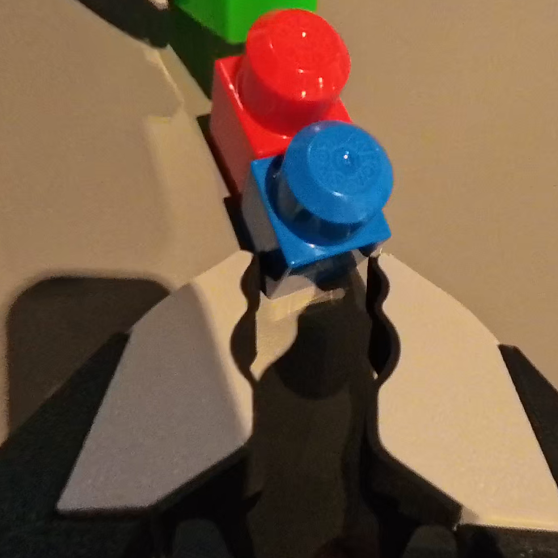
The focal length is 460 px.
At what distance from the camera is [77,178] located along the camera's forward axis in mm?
153

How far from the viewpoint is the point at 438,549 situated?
0.186 ft

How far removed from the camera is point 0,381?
13.3cm

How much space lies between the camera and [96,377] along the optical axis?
86mm

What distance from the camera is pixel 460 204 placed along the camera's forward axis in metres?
0.178

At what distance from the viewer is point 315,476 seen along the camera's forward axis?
14.0 cm

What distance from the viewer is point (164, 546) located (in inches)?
2.58

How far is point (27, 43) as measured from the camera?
0.533 ft

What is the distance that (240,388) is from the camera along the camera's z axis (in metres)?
0.083
